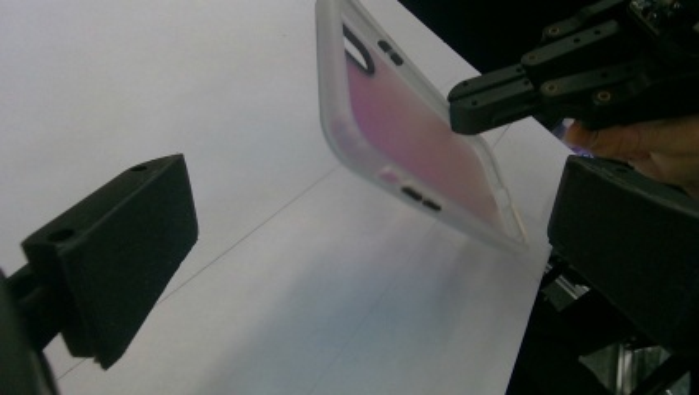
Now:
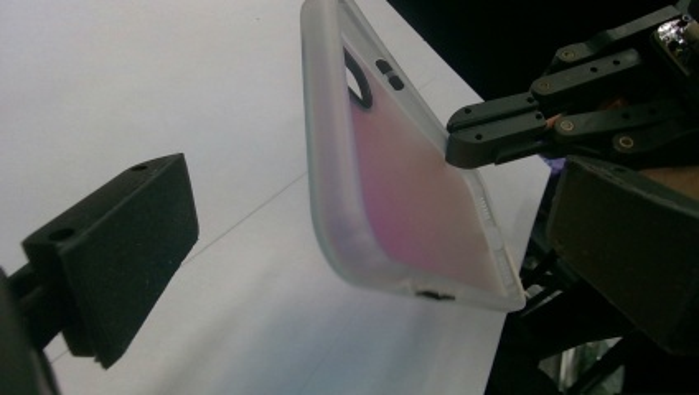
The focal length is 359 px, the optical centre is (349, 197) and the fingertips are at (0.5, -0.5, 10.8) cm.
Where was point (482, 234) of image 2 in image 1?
[491, 196]
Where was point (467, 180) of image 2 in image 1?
[476, 150]
